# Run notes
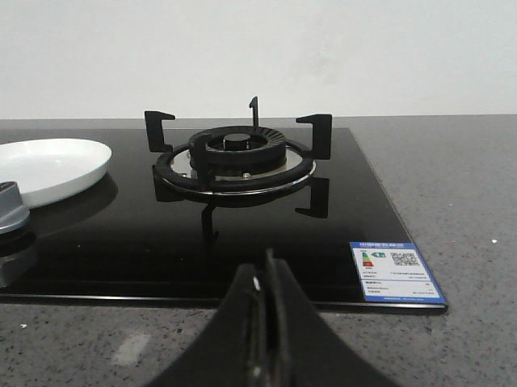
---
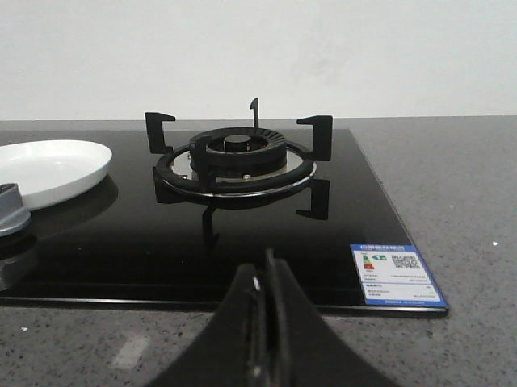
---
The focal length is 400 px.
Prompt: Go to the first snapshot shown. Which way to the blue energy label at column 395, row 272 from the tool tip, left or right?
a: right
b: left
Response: a

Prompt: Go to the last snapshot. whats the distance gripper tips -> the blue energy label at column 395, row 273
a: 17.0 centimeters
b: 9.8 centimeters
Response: a

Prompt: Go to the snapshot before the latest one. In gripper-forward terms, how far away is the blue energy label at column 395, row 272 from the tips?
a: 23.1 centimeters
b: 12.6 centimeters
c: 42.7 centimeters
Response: b

